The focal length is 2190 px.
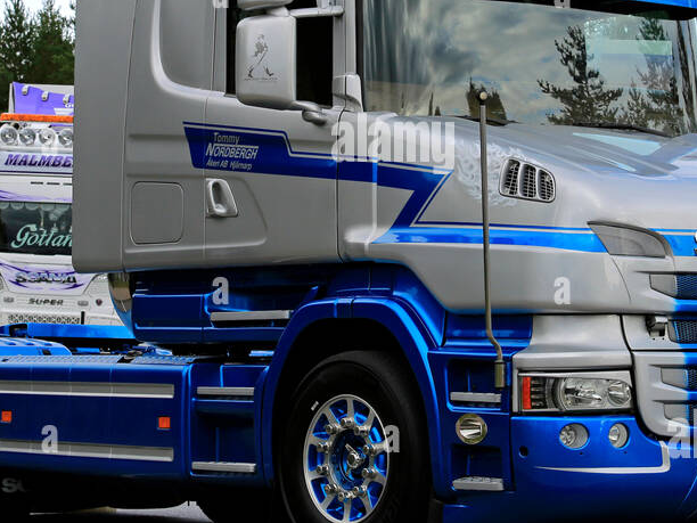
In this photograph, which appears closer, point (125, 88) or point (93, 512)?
point (125, 88)

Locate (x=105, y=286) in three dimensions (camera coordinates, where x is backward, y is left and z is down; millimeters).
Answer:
(-14061, 1553, 159)

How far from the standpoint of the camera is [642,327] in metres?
11.0

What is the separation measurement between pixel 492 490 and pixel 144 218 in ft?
10.1

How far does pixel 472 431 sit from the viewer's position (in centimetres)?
1093

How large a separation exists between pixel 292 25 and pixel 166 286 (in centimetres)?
219

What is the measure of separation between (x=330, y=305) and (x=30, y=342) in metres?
3.88

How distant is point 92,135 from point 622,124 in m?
3.30

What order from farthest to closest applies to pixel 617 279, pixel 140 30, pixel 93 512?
1. pixel 93 512
2. pixel 140 30
3. pixel 617 279

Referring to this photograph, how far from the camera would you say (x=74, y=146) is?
1337 cm

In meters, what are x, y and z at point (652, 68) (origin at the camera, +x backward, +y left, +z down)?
(-12.28, -1.71, -1.08)

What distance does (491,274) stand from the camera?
36.0ft

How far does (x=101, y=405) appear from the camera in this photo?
13.4 metres

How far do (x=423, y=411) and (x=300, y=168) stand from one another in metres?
1.56

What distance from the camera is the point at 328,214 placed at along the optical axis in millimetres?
11744

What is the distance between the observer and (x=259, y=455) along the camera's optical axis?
12.2 meters

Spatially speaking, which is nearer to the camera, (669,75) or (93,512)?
(669,75)

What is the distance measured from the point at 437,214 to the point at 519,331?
0.77m

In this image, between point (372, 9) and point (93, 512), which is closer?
point (372, 9)

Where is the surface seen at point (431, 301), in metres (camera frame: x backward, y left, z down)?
(-11.30, -0.43, 0.21)

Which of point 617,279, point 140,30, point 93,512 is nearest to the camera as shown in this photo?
point 617,279

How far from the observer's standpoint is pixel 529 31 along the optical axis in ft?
38.9

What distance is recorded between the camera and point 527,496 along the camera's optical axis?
35.6ft
